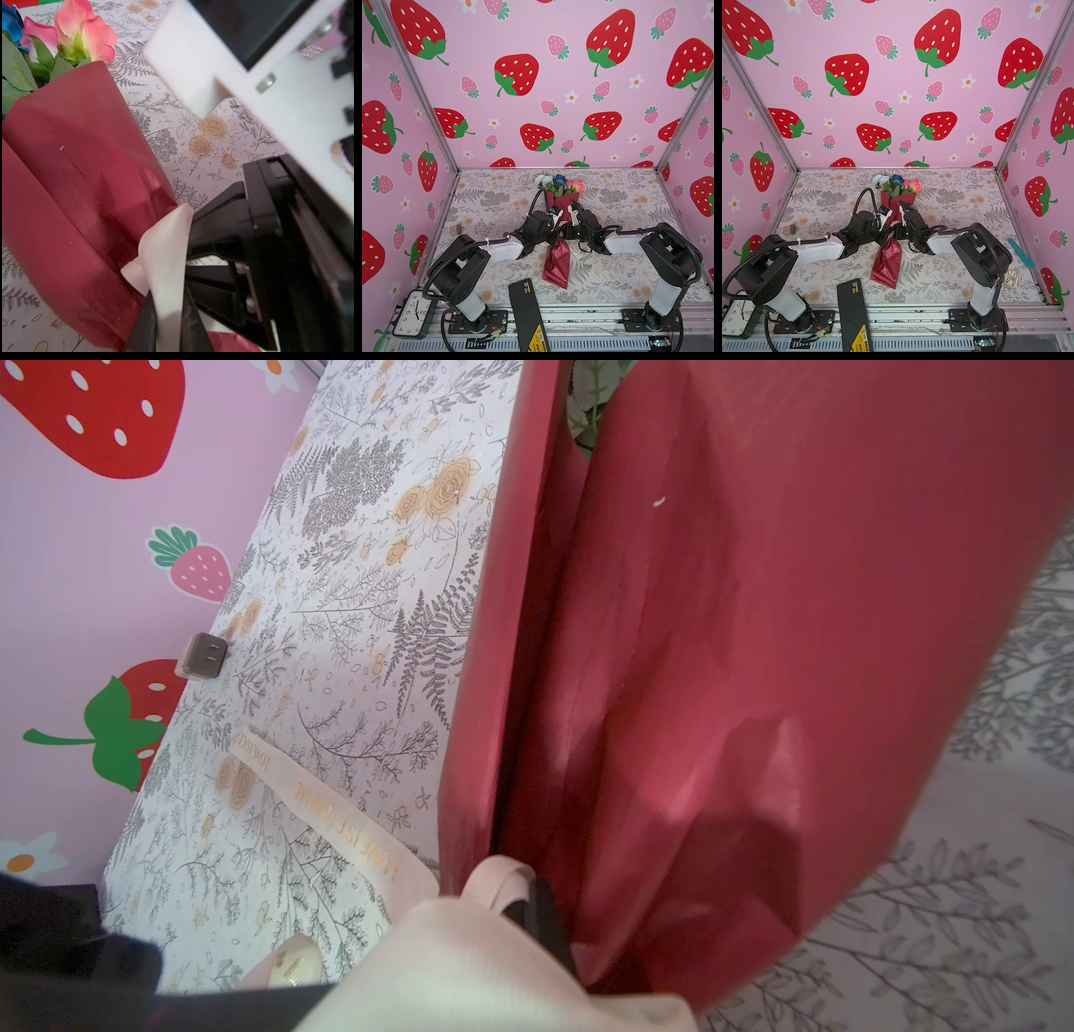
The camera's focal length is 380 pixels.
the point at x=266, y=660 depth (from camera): 0.342 metres.
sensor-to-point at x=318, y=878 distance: 0.216 metres.
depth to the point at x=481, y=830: 0.102 metres.
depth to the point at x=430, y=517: 0.261 metres.
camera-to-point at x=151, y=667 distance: 0.476 metres.
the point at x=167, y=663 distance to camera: 0.487 metres.
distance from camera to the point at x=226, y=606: 0.453 metres.
